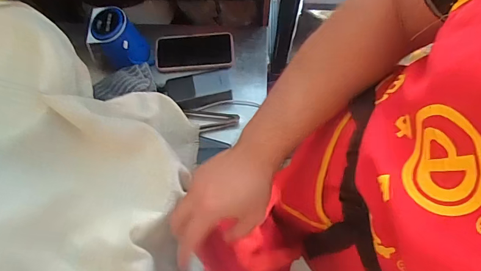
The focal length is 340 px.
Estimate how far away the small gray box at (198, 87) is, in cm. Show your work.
Edges: (166, 94), (230, 82)
Real size: about 13.5 cm
Size in the image = sqrt((230 - 166)^2 + (94 - 82)^2) = 65 px
Depth = focal length * real size / size in the image = 340 * 13.5 / 65 = 70.6 cm
